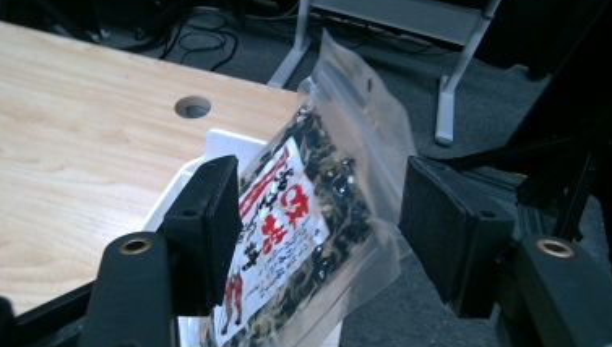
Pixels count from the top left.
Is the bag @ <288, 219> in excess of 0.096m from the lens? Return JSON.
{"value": true}
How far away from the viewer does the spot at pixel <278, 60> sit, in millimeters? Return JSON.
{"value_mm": 1656}
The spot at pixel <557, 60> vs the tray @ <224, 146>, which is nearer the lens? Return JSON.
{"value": "tray @ <224, 146>"}
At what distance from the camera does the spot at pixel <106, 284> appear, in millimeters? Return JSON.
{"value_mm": 55}
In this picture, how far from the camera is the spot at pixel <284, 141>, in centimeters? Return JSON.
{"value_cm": 26.5}
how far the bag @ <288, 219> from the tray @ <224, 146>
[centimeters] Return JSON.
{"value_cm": 13.8}
